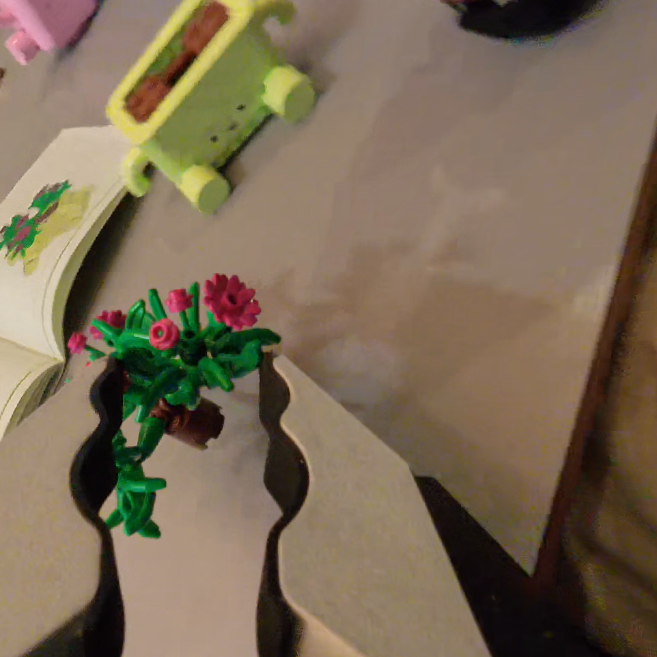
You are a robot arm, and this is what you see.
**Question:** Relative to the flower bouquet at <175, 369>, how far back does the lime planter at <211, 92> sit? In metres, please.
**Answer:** approximately 0.085 m

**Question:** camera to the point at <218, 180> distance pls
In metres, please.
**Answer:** approximately 0.234 m

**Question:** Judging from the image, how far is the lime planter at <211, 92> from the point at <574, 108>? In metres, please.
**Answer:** approximately 0.120 m

